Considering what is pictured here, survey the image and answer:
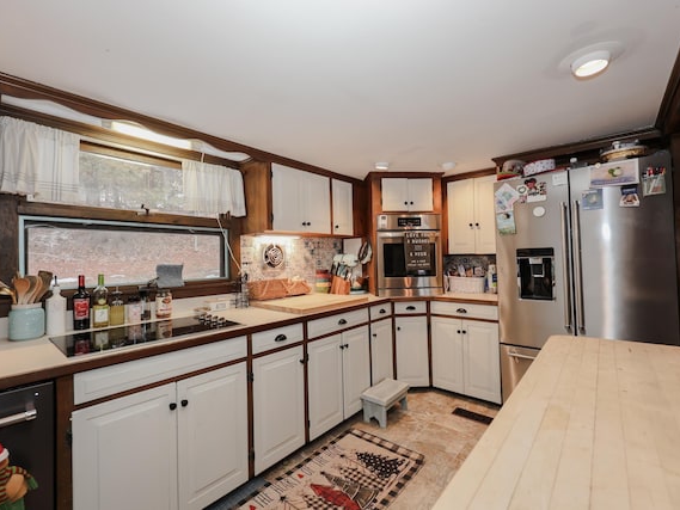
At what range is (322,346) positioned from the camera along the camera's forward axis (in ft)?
7.43

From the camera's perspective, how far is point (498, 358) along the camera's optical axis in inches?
104

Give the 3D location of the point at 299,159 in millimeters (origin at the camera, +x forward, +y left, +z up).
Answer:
(2683, 344, 808)

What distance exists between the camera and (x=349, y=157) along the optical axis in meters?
2.67

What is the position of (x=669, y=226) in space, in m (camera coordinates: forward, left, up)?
(1.94, -2.01, 0.18)

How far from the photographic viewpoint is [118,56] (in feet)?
4.33

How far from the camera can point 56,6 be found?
3.50 ft

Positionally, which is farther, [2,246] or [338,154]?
[338,154]

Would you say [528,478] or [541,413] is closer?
[528,478]

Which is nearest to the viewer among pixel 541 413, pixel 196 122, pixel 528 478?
pixel 528 478

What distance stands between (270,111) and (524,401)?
5.93ft

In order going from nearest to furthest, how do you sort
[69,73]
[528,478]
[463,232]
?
[528,478] < [69,73] < [463,232]

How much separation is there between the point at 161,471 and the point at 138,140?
1.88 m

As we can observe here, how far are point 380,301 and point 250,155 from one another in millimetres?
1625

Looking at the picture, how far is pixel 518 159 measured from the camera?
271 centimetres

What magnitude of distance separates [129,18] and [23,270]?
142cm

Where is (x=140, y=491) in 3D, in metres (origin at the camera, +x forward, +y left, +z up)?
(1.39, 0.87, -1.03)

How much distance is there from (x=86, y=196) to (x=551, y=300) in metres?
3.11

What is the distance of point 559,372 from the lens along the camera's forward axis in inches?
43.5

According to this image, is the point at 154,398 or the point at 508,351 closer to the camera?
the point at 154,398

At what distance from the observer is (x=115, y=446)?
1331mm

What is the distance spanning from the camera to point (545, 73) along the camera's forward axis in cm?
151

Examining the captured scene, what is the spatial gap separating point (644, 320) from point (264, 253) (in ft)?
8.85
